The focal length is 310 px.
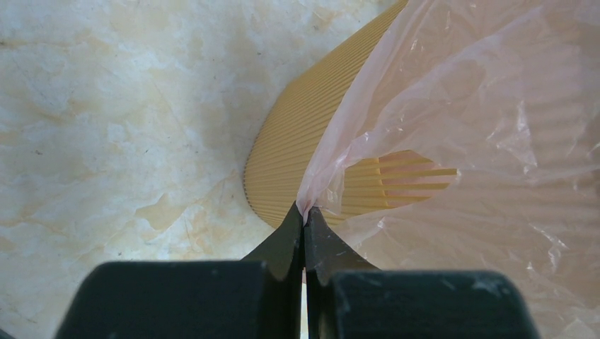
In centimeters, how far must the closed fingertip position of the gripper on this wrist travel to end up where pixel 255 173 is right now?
15.7

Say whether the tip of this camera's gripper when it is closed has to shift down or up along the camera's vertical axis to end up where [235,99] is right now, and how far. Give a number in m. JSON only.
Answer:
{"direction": "up", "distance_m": 0.094}

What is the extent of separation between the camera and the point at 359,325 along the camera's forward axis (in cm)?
3.0

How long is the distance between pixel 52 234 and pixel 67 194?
31 millimetres

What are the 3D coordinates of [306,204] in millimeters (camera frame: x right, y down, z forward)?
(1, 14, 127)

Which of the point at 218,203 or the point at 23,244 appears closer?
the point at 23,244

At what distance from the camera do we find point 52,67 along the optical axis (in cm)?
24.0

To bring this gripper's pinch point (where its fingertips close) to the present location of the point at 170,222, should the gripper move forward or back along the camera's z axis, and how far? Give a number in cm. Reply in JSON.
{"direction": "forward", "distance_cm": 13.1}

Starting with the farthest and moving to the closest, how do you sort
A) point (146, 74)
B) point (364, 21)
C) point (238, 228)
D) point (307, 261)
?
point (364, 21)
point (238, 228)
point (146, 74)
point (307, 261)

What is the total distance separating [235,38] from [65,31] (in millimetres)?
151

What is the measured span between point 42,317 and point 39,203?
0.276 feet

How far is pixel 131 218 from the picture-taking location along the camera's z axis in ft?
0.860

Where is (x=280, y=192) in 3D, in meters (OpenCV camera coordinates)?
(-0.020, 0.019, 0.254)

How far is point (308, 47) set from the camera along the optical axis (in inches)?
15.44

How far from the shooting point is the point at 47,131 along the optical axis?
0.235m

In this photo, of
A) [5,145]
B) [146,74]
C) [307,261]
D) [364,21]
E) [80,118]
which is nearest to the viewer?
[307,261]

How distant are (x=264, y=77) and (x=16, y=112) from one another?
0.220 m

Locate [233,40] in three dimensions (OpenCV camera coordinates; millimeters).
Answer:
(-78, -141, 332)

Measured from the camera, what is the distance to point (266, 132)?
0.318 meters

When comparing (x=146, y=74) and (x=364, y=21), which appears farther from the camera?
(x=364, y=21)

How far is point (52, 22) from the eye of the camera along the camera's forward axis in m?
0.242

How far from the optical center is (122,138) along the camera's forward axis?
0.263 metres

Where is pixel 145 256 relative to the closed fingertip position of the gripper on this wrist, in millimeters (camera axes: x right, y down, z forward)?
(-140, 57, 117)

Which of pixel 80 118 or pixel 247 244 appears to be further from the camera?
pixel 247 244

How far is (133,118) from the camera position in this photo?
0.269 metres

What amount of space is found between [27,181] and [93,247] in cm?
6.8

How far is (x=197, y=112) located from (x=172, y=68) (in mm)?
47
